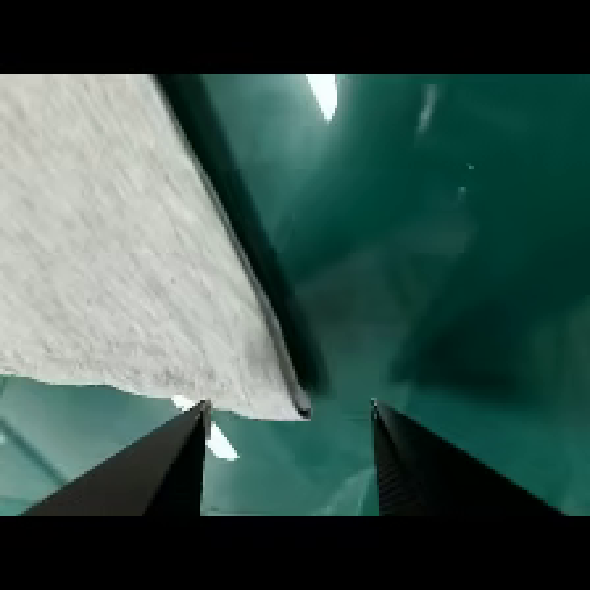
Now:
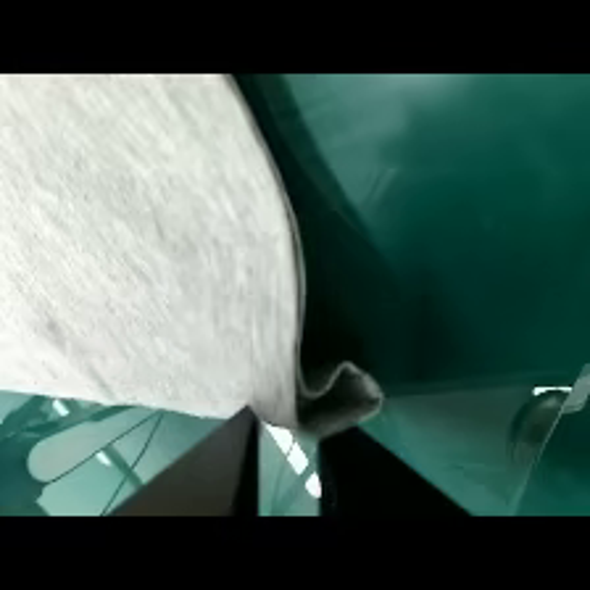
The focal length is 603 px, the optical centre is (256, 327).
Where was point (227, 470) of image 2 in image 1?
on the gripper
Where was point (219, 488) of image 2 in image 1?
on the gripper
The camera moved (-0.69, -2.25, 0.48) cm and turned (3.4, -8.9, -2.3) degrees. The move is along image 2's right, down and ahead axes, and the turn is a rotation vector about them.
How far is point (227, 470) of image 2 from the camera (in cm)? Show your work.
Match in image 1: it moves with the camera, so can't triangulate
Depth ≈ 12.2 cm
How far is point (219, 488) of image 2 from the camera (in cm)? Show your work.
Match in image 1: it moves with the camera, so can't triangulate
Depth ≈ 11.4 cm
